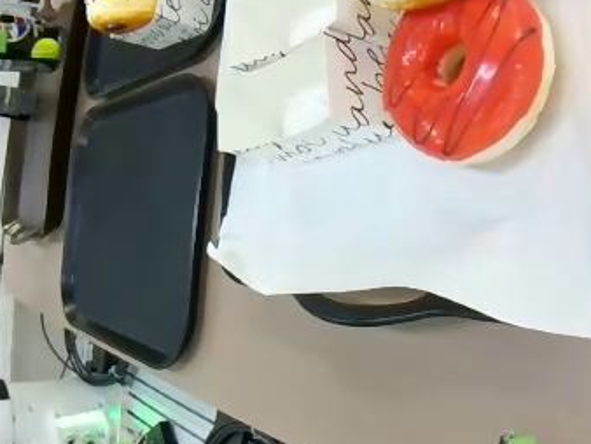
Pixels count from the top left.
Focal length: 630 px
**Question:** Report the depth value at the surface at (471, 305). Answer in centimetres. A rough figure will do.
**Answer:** That's 28 cm.

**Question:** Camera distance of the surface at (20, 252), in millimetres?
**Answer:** 980 mm, roughly.

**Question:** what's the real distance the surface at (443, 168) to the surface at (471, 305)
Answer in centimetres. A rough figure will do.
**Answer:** It comes to 8 cm.

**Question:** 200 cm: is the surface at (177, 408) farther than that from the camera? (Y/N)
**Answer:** N

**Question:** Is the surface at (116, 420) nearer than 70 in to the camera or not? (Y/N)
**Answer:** Y

